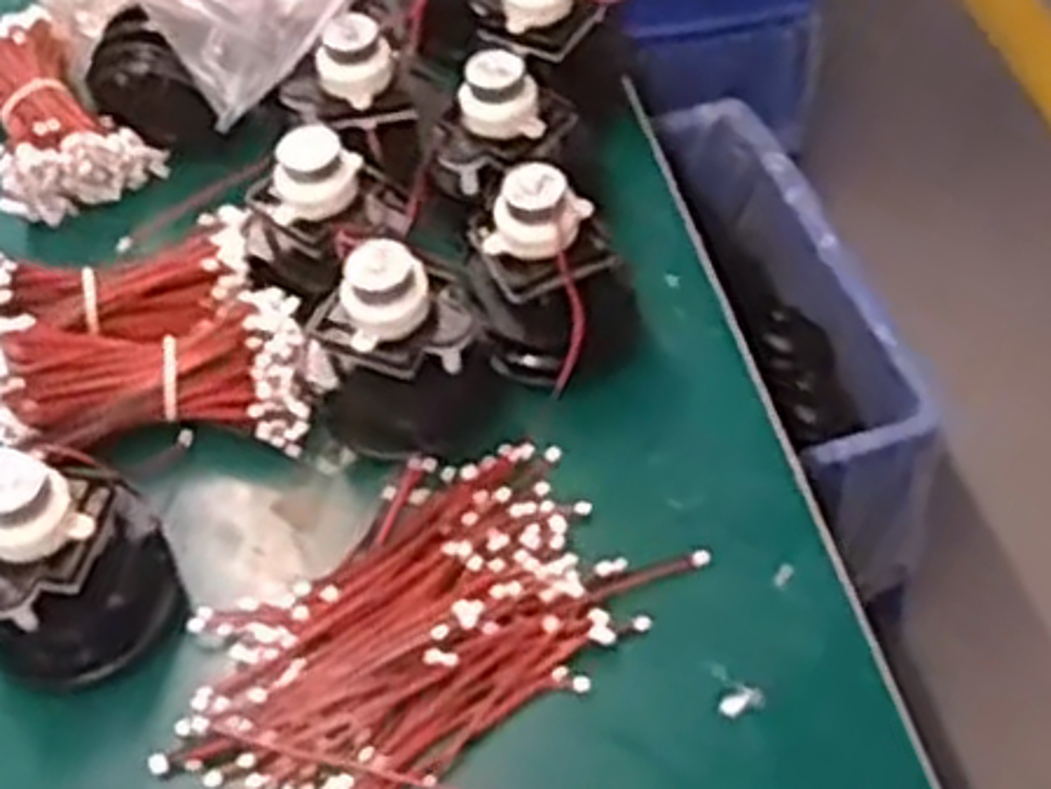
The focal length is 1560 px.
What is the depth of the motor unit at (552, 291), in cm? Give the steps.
Endpoints: (509, 169), (600, 376)
Actual span ≈ 8.8 cm
Span in the image = √((600 - 509)² + (376 - 169)²) = 226 px
Depth = focal length · actual span / span in the image = 1560 · 8.8 / 226 = 60.7 cm
